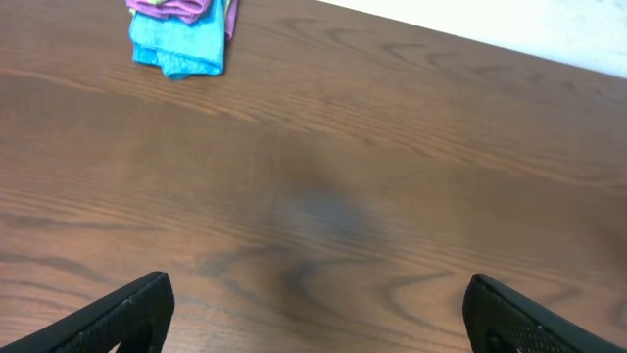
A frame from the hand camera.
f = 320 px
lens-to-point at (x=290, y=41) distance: 573 millimeters
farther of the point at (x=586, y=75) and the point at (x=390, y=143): the point at (x=586, y=75)
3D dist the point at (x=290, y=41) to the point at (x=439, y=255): 434 millimeters
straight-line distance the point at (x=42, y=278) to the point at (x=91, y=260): 44 millimeters
